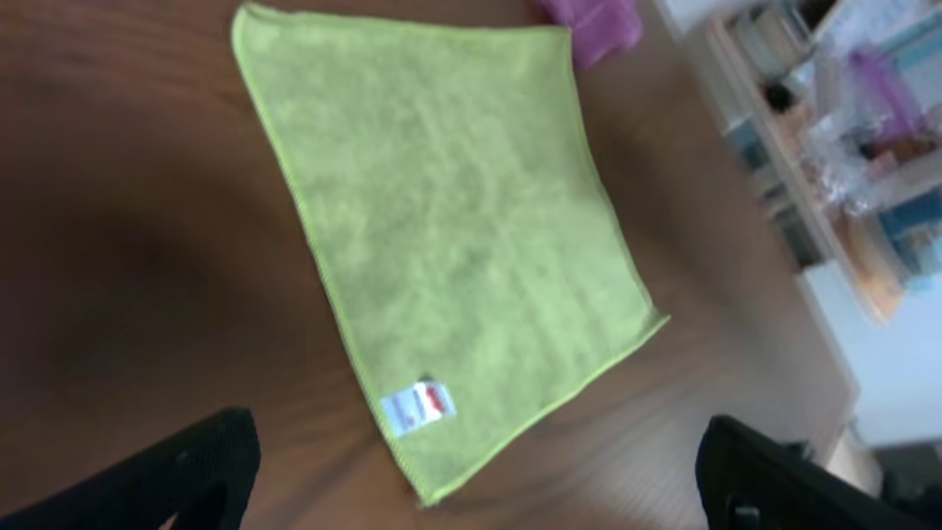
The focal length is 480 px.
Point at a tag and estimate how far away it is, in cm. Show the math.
Pixel: (420, 404)
Endpoints: (411, 388), (425, 425)
Size in the image = √((425 - 411)² + (425 - 388)²) = 40 px
Actual size ≈ 2.1 cm
Distance from the camera = focal length · actual size / size in the image = 480 · 2.1 / 40 = 25.2 cm
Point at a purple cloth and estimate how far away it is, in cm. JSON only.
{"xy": [604, 21], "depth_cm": 50.8}
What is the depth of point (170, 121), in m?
0.232
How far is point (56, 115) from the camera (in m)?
0.202
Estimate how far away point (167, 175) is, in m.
0.222
